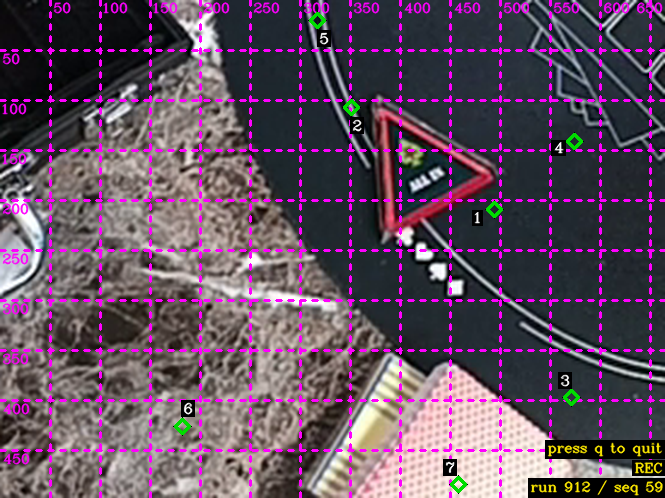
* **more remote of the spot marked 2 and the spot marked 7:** the spot marked 2
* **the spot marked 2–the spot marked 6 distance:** 0.17 m
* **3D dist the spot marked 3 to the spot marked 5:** 0.22 m
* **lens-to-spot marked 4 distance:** 0.41 m
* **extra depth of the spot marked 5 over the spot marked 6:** 0.07 m
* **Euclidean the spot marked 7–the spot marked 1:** 0.14 m
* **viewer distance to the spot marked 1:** 0.39 m
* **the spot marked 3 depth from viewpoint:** 0.37 m
